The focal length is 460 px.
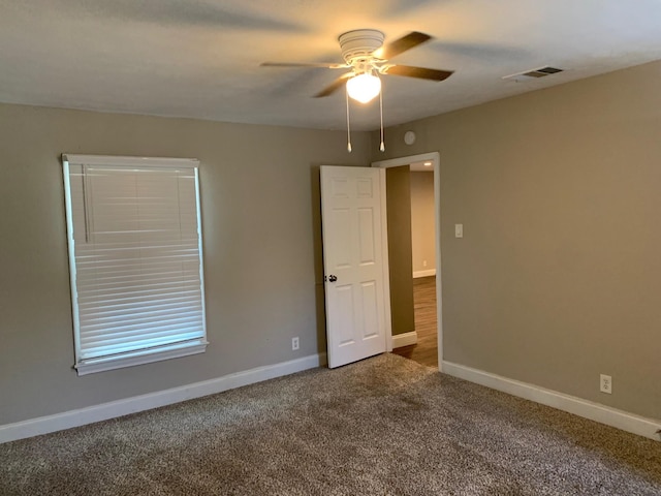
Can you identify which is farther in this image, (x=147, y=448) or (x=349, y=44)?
(x=147, y=448)

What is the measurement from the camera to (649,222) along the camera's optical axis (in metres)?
2.87

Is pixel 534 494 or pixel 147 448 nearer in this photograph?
pixel 534 494

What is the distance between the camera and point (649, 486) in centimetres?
247

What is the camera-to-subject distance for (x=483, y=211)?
387cm

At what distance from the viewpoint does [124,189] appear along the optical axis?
3.59 metres

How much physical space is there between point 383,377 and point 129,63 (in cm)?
321

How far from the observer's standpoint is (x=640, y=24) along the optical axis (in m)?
2.19

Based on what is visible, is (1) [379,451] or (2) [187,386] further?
(2) [187,386]

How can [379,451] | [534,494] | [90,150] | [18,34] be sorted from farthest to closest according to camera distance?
[90,150] → [379,451] → [534,494] → [18,34]

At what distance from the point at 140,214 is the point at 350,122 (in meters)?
2.06

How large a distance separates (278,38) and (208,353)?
9.14 feet

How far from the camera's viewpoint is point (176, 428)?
3373mm

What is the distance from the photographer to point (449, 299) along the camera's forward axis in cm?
424

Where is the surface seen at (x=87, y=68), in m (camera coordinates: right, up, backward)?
(-1.35, 1.00, -2.56)

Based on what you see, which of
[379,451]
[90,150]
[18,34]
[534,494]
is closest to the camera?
[18,34]

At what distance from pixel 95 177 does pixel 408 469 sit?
298 cm

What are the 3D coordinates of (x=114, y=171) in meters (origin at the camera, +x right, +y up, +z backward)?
(-1.66, 0.59, -3.54)

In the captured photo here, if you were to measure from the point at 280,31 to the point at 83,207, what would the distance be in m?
2.19

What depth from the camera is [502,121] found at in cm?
366

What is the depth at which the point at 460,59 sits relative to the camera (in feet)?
8.56

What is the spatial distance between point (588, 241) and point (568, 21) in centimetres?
160

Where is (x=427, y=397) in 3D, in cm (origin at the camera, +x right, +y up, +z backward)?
(79, -122, -376)
